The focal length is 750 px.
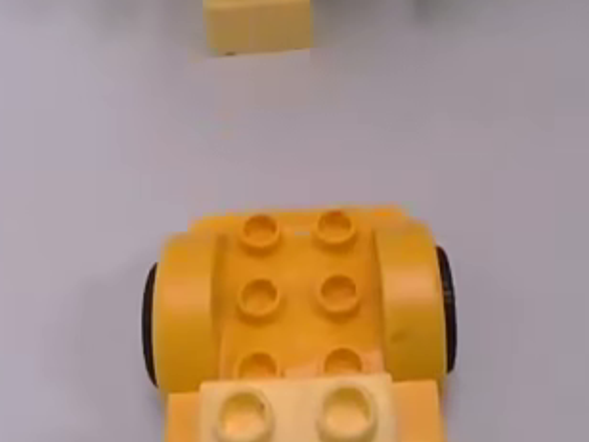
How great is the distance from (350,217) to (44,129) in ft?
0.34

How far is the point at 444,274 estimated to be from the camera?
149 mm

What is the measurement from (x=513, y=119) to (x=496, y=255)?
0.05 meters

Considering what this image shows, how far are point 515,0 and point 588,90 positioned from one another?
0.147 feet

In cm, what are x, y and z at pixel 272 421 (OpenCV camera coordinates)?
(-0.3, 3.1, 12.1)

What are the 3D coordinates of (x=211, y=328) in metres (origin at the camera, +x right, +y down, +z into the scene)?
(-0.015, 0.020, 0.144)

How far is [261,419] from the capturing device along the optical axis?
124 millimetres

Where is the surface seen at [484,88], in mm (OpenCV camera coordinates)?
(56, -39, 215)

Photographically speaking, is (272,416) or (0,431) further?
(0,431)

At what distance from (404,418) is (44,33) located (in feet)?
0.57

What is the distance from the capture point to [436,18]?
0.769 ft

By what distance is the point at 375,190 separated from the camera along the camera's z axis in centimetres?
19.6

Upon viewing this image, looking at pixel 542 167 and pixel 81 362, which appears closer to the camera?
pixel 81 362

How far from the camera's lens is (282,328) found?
0.15m

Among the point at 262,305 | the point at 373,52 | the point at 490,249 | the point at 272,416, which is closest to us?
the point at 272,416

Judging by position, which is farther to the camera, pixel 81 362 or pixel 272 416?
pixel 81 362

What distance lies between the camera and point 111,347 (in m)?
0.17

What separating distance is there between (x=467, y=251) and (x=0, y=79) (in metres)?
0.15

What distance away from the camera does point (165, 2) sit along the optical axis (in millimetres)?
247

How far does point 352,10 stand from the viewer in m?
0.24

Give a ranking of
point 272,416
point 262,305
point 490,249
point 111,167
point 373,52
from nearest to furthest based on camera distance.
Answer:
point 272,416 → point 262,305 → point 490,249 → point 111,167 → point 373,52

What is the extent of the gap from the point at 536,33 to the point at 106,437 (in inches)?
6.63

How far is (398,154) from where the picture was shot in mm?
203
